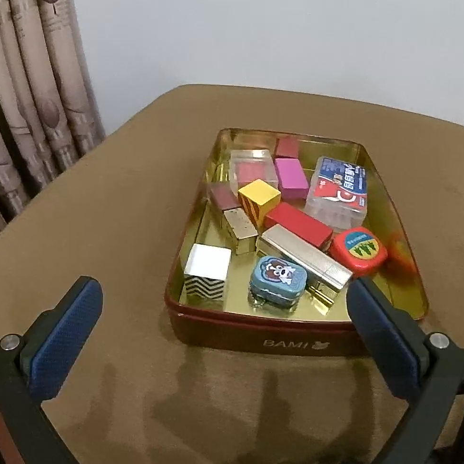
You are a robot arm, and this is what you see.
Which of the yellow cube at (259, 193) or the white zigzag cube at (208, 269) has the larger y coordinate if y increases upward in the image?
The yellow cube

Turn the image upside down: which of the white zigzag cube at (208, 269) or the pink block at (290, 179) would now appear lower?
The pink block

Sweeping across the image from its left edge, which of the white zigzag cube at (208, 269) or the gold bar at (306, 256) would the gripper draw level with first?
The white zigzag cube

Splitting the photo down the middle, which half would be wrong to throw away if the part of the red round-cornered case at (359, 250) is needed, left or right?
Right

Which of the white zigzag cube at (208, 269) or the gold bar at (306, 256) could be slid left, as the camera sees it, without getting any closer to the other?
The white zigzag cube

